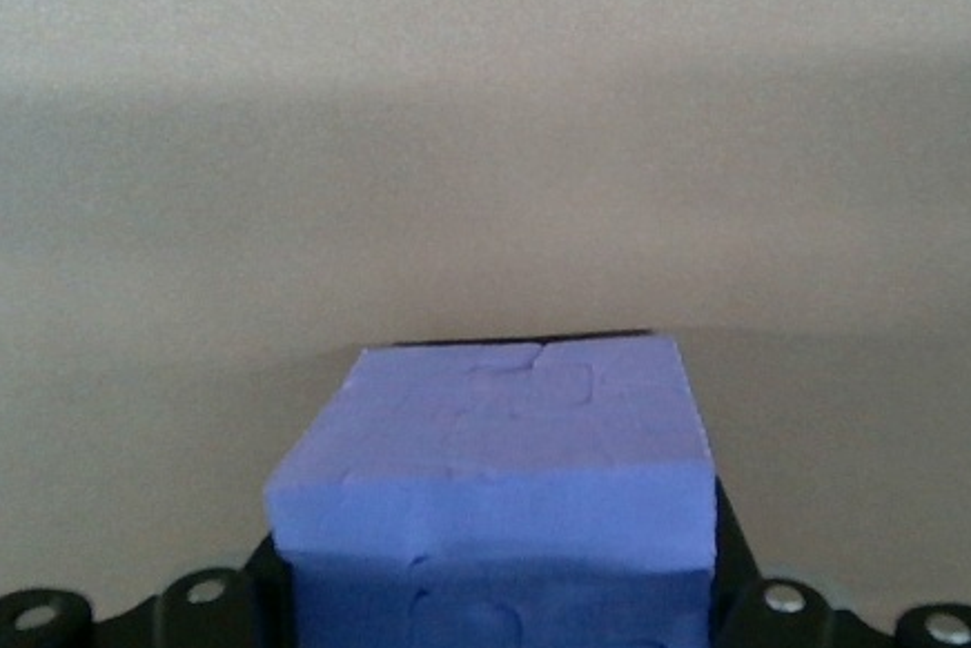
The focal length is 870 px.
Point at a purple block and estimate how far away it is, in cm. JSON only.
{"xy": [493, 511], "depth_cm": 11.3}
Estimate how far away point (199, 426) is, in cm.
18.1
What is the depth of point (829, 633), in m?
0.107
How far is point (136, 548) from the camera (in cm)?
18.8
